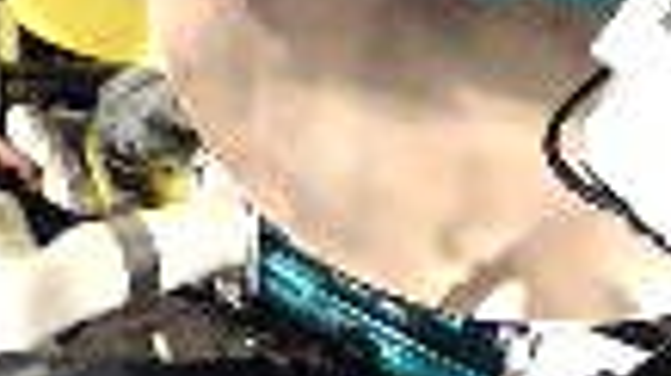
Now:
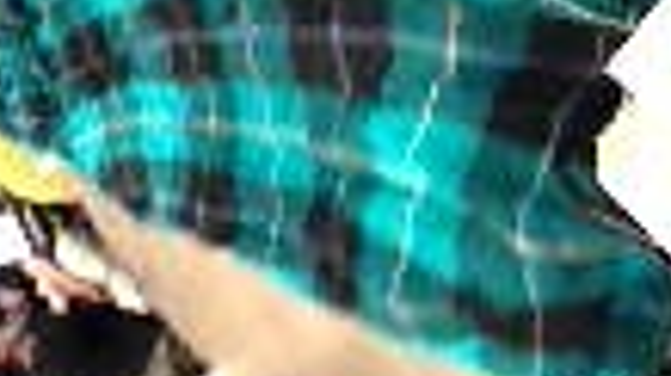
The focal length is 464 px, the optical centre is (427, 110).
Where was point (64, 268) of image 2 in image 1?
[9, 139]
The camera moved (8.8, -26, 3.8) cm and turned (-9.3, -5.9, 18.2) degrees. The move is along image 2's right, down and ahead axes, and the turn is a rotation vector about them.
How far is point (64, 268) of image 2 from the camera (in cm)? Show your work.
Same point in image 1: (9, 139)
Lens distortion: too large to triangulate
Depth ≈ 127.8 cm
